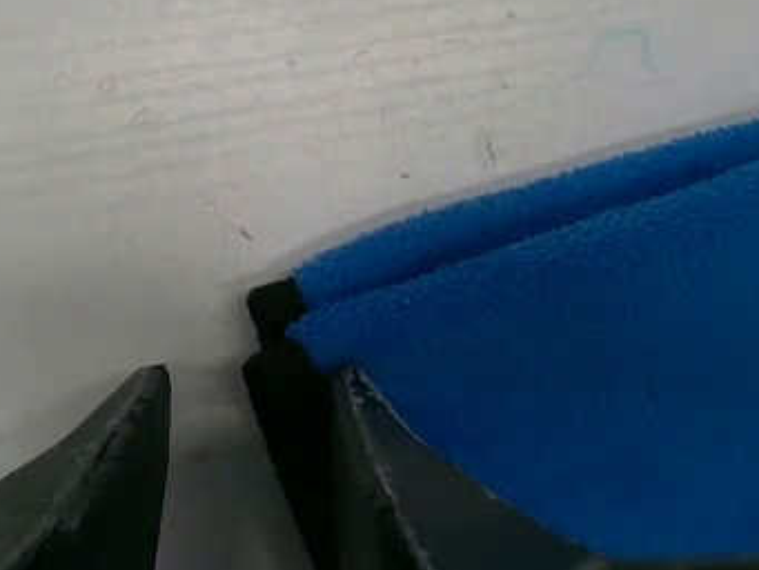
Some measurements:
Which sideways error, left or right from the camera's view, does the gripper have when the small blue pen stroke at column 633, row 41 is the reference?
Left
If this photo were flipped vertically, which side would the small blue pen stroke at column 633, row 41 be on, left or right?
Right
